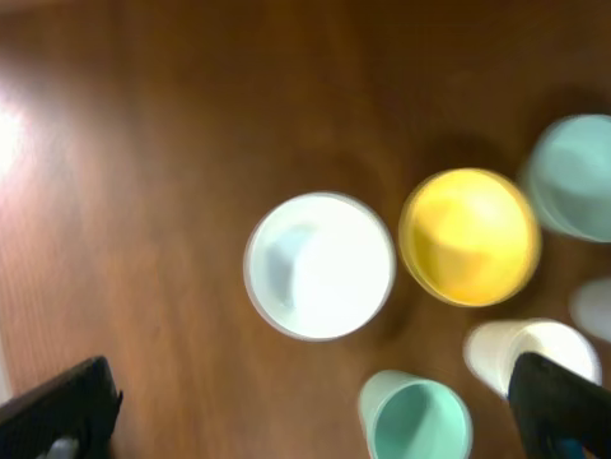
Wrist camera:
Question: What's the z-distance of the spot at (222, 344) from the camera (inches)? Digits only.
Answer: 14.8

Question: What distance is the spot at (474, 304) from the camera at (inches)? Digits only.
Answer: 14.1

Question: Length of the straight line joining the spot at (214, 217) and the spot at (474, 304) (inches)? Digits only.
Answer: 9.8

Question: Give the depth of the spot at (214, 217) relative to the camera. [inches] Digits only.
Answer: 15.4

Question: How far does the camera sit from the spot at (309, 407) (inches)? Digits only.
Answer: 14.8

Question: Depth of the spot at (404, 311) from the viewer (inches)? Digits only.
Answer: 15.6

